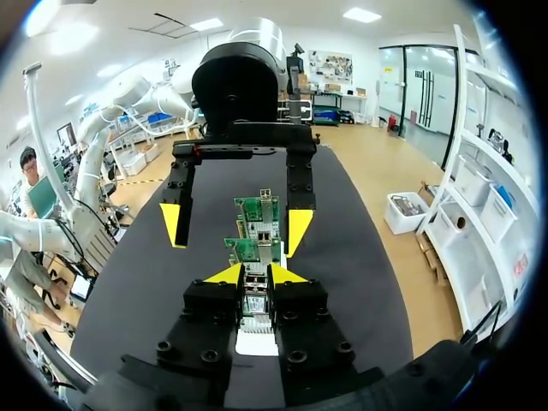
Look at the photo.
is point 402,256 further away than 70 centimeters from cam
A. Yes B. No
A
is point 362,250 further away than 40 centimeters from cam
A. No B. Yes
A
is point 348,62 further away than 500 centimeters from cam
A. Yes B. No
B
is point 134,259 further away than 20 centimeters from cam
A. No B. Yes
B
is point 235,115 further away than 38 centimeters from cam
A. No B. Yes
A
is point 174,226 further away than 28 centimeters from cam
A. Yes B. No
B
